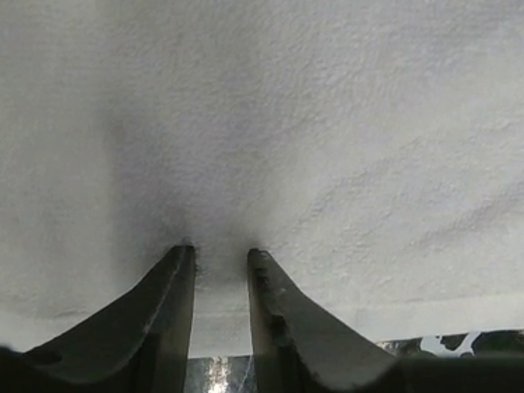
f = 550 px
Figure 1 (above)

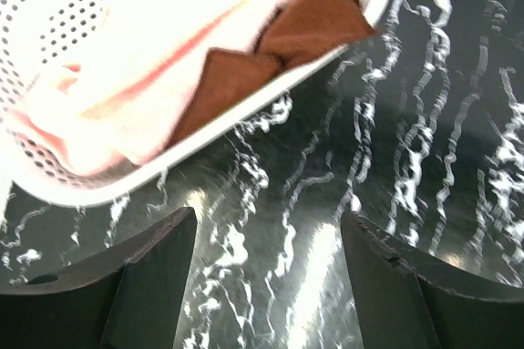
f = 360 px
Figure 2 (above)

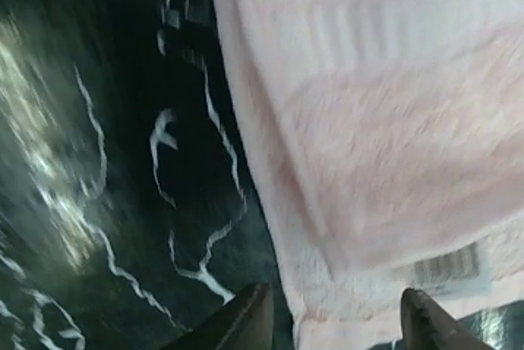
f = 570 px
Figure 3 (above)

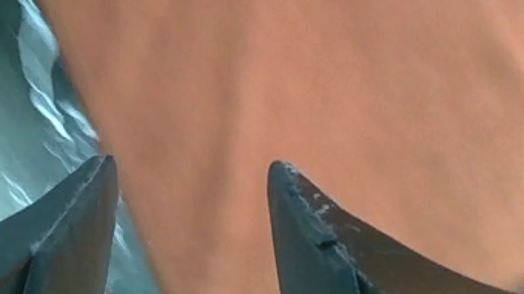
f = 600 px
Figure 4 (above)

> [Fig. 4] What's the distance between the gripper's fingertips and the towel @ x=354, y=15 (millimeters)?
Estimated at 200 millimetres.
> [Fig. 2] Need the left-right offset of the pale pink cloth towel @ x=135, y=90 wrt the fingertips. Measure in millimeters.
116 millimetres to the left to line up with the pale pink cloth towel @ x=135, y=90.
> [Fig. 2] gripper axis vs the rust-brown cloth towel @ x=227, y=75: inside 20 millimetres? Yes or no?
No
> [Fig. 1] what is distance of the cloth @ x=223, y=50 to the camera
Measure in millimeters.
That's 126 millimetres.
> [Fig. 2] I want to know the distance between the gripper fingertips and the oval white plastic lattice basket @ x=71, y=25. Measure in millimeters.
That's about 332 millimetres.
